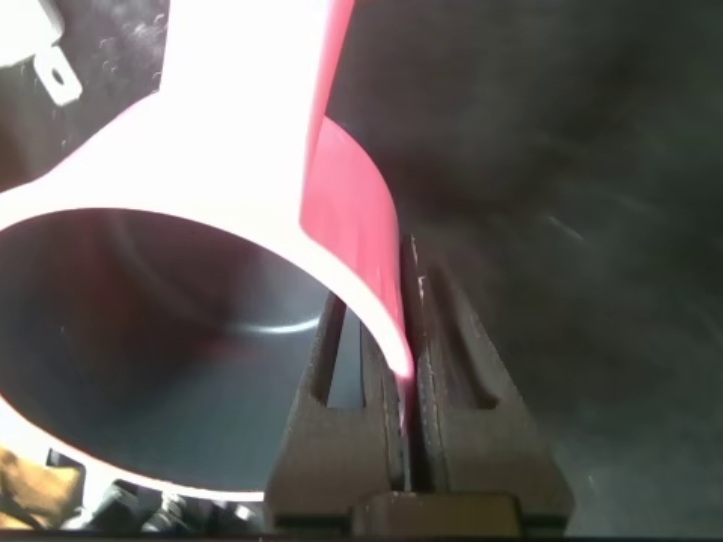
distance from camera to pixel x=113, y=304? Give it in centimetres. Approximately 10.7 centimetres
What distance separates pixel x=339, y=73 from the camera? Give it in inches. Approximately 6.4 inches
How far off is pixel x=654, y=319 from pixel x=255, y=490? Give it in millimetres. Approximately 147 millimetres
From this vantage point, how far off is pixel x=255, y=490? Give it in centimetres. Approximately 9.7 centimetres
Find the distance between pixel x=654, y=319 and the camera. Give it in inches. Approximately 6.8 inches
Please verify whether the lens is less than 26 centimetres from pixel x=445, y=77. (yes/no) Yes
